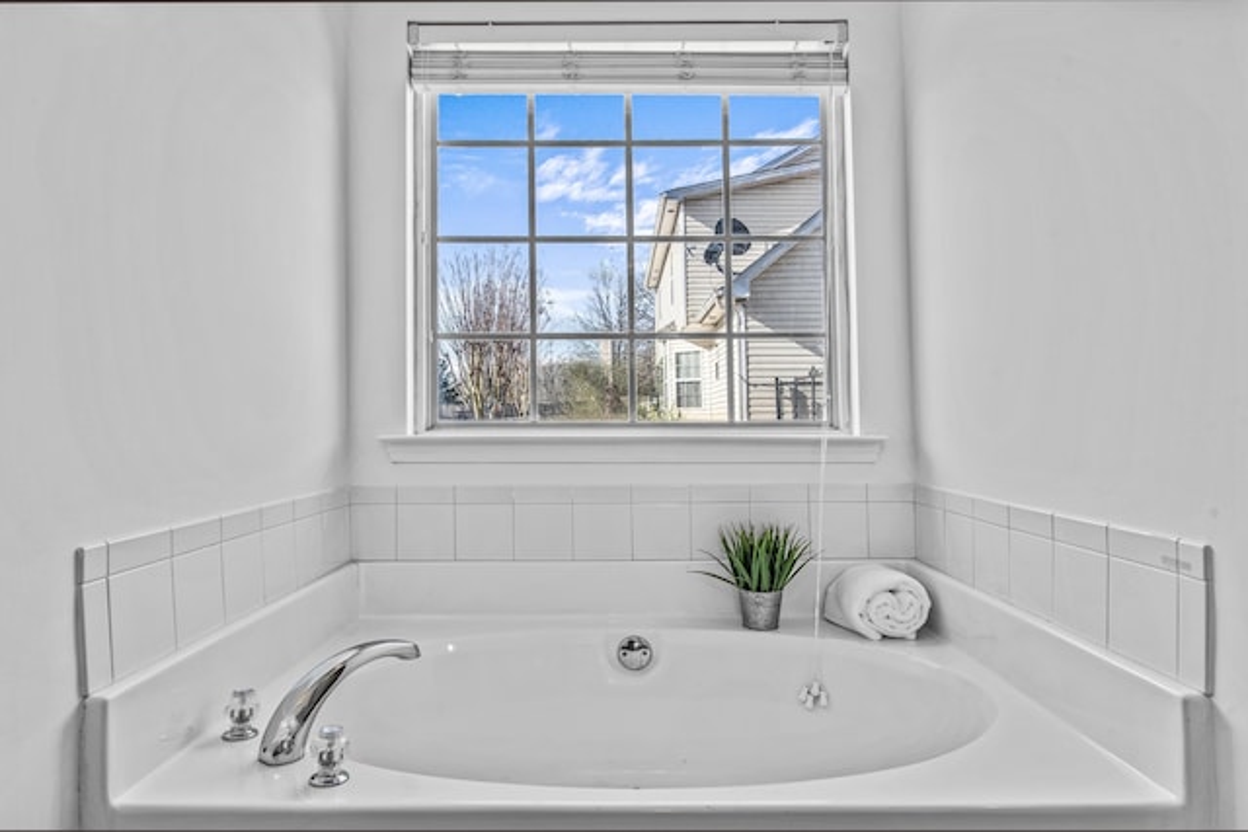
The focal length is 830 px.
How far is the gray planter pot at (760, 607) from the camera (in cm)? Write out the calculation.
Edge pixels: (737, 602), (782, 602)
Real size ≈ 10.5 cm
Size in the image = 782 − 737 = 45 px
Depth = focal length × real size ÷ size in the image = 830 × 10.5 ÷ 45 = 193.7 cm
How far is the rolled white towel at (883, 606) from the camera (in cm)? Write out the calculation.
Edge pixels: (822, 604), (932, 604)
Real size ≈ 24.7 cm
Size in the image = 932 − 822 = 110 px
Depth = focal length × real size ÷ size in the image = 830 × 24.7 ÷ 110 = 186.4 cm
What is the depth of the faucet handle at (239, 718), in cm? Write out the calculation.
Edge pixels: (239, 689), (239, 742)
Real size ≈ 8.2 cm
Size in the image = 742 − 689 = 53 px
Depth = focal length × real size ÷ size in the image = 830 × 8.2 ÷ 53 = 128.4 cm
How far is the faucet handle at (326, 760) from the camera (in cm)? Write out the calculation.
Edge pixels: (329, 725), (328, 788)
Real size ≈ 8.5 cm
Size in the image = √((329 − 328)² + (788 − 725)²) = 63 px
Depth = focal length × real size ÷ size in the image = 830 × 8.5 ÷ 63 = 112.0 cm
